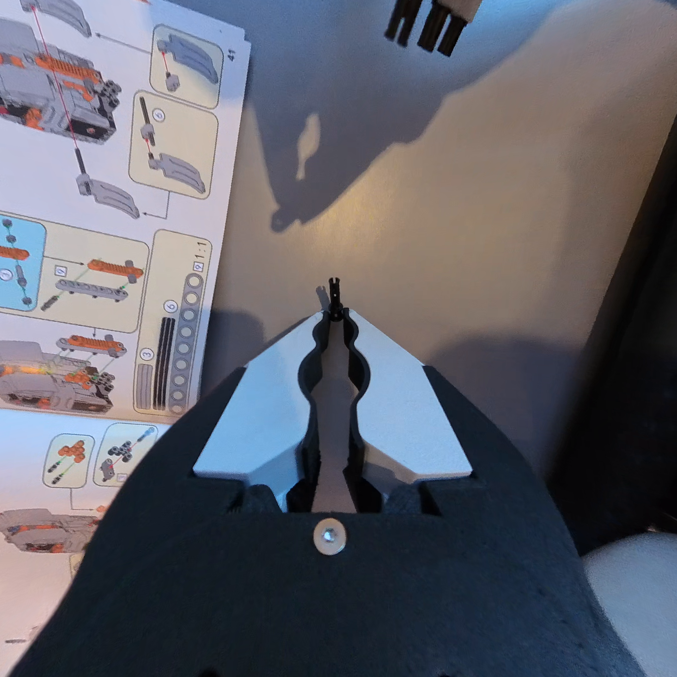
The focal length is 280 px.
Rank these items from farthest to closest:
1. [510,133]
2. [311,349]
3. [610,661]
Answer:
[510,133] > [311,349] > [610,661]

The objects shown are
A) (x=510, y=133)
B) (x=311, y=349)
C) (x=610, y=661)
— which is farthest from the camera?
(x=510, y=133)

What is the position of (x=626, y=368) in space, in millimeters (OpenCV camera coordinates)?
(174, 18, 172)

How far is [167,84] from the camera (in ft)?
0.395

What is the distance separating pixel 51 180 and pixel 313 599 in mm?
176

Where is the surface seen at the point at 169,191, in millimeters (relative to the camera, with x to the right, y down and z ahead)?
(-76, -67, 128)

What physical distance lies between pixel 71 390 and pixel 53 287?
1.88 inches

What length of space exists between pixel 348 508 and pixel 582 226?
22.5 centimetres

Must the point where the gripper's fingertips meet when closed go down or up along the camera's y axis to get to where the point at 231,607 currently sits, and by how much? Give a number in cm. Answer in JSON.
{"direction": "down", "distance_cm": 5.5}

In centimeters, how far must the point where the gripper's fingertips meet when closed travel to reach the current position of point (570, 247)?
14.6

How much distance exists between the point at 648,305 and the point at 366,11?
0.708 feet

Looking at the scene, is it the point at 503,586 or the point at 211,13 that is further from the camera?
the point at 211,13

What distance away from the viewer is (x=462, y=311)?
168 mm

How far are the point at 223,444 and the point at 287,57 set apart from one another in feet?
0.530

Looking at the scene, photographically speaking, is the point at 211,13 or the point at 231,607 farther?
the point at 211,13

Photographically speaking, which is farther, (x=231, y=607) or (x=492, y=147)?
(x=492, y=147)

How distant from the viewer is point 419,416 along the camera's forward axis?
0.078 metres

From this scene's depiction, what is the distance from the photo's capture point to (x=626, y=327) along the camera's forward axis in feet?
0.569

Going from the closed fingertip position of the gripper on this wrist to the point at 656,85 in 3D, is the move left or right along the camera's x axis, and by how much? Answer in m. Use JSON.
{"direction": "right", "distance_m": 0.176}

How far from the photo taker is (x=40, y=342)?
12.8 centimetres

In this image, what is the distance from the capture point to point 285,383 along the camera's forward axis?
89mm

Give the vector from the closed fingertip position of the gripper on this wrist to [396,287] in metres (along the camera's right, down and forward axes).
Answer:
(0.033, -0.014, 0.005)

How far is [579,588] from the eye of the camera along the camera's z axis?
47mm

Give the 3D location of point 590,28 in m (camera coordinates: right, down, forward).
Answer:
(0.128, -0.158, 0.145)

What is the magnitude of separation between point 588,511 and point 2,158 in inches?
14.35

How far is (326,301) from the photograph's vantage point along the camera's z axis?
0.153 m

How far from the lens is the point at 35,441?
133mm
